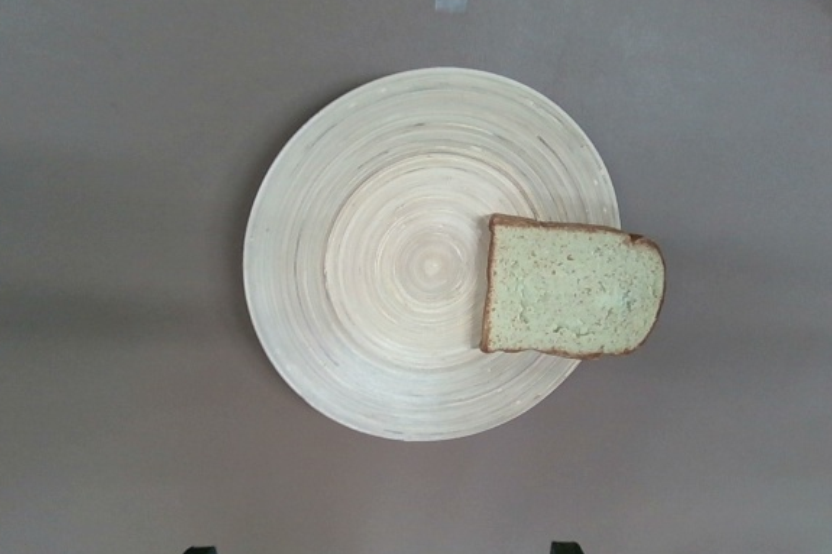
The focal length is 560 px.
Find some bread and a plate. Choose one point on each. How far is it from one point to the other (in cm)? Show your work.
Bread: at (578, 290), depth ≈ 45.6 cm
Plate: at (368, 236), depth ≈ 45.0 cm
Offset across the image ≈ 17.5 cm
Depth offset = 45.6 - 45.0 = 0.6 cm
Distance = √(offset across the image² + depth offset²) = √(17.5² + 0.6²) = 17.5 cm
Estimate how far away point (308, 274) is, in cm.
44.3
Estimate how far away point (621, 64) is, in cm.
44.3
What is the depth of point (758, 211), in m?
0.518
